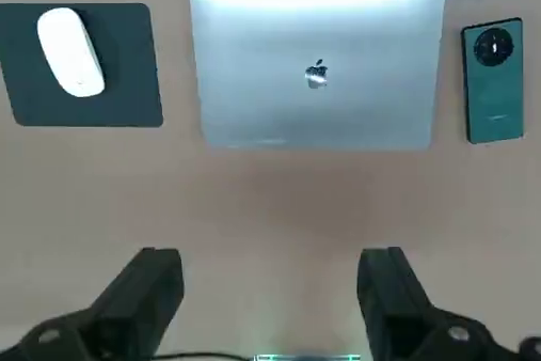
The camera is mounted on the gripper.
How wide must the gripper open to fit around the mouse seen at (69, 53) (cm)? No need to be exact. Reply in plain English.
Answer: For the mouse seen at (69, 53), the width is 6cm.
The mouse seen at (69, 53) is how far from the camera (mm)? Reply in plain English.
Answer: Relative to the camera, the mouse seen at (69, 53) sits at a depth of 509mm.
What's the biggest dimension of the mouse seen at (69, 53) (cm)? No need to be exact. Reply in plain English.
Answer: The longest visible dimension of the mouse seen at (69, 53) is 11cm.
